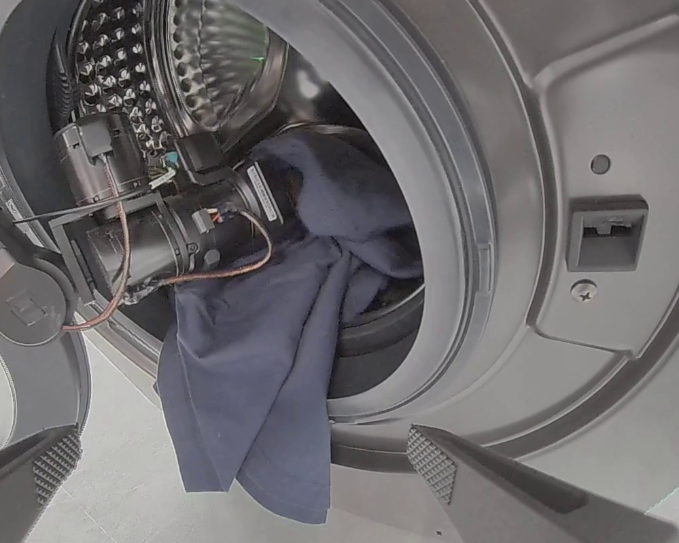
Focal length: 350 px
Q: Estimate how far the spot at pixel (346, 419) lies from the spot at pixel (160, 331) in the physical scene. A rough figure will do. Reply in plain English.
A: The segment joining the spot at pixel (160, 331) and the spot at pixel (346, 419) has a length of 19 centimeters.
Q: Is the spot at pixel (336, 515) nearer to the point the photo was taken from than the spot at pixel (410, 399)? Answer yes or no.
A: No.
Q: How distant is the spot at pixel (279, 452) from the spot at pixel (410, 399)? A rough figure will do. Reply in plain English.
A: Measured point to point, the spot at pixel (410, 399) and the spot at pixel (279, 452) are 11 centimeters apart.
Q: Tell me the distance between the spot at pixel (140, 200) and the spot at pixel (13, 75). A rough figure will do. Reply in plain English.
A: The direct distance between the spot at pixel (140, 200) and the spot at pixel (13, 75) works out to 11 centimeters.
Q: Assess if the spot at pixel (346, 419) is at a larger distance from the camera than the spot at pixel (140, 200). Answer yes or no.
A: Yes.
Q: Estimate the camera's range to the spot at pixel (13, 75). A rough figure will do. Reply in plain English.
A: From the viewpoint of this photo, the spot at pixel (13, 75) is 13 centimeters away.
